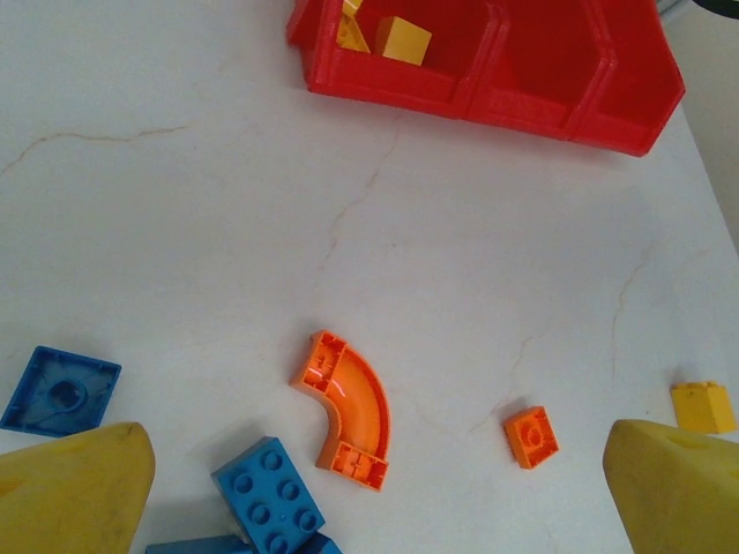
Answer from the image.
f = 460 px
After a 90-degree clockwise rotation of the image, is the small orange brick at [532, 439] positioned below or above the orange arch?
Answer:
below
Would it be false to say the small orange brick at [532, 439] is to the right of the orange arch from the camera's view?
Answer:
no
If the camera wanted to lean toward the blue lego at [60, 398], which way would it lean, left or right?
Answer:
left
